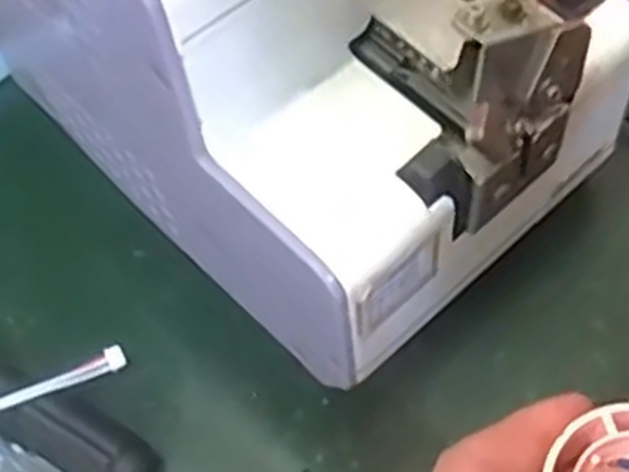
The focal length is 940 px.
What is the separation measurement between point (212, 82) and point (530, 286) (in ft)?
0.387

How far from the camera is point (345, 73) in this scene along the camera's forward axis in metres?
0.250

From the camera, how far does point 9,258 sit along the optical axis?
330mm

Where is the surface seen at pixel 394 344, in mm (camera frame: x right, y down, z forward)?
(23, 31, 271)

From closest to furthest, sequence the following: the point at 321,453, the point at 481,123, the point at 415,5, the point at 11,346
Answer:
the point at 481,123, the point at 415,5, the point at 321,453, the point at 11,346

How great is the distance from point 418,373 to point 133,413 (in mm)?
87

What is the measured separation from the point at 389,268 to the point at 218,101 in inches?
2.41

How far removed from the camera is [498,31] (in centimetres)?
22.7

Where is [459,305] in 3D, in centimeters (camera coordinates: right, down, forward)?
(4.5, 2.2, 29.2)

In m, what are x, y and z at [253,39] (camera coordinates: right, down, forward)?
(-0.015, -0.051, 0.245)

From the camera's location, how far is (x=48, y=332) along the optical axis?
1.020ft

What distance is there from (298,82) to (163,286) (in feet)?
0.317

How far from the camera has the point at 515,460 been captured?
0.780ft

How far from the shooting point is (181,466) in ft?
0.938

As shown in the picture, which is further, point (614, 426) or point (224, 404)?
point (224, 404)

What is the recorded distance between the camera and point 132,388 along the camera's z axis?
0.299 meters

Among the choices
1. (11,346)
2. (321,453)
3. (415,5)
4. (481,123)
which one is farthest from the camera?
(11,346)

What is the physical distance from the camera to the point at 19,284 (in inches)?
12.73

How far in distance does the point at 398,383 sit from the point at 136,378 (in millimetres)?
81

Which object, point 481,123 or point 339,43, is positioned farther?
point 339,43

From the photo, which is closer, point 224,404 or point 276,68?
point 276,68

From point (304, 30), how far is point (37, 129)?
0.140 m

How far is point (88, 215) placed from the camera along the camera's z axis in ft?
1.086
